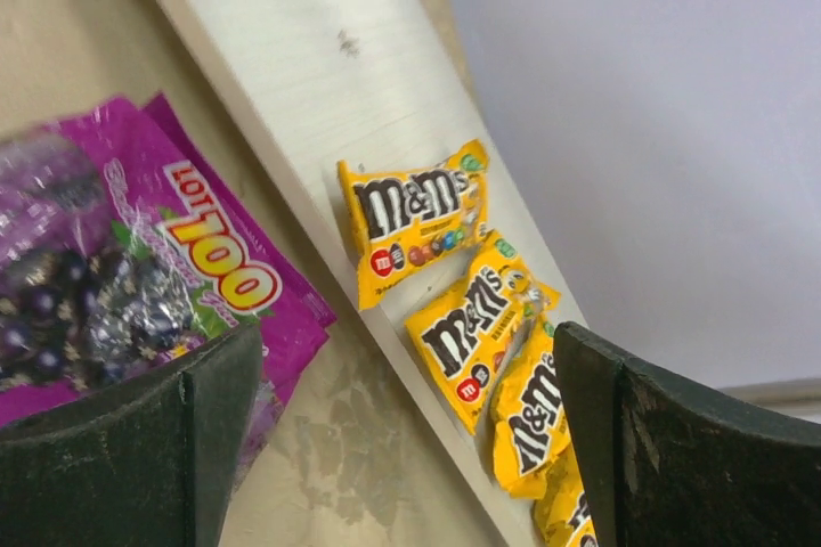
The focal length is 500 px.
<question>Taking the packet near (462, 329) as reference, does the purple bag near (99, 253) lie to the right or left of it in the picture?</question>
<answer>left</answer>
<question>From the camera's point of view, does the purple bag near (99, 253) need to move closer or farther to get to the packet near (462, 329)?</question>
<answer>farther</answer>
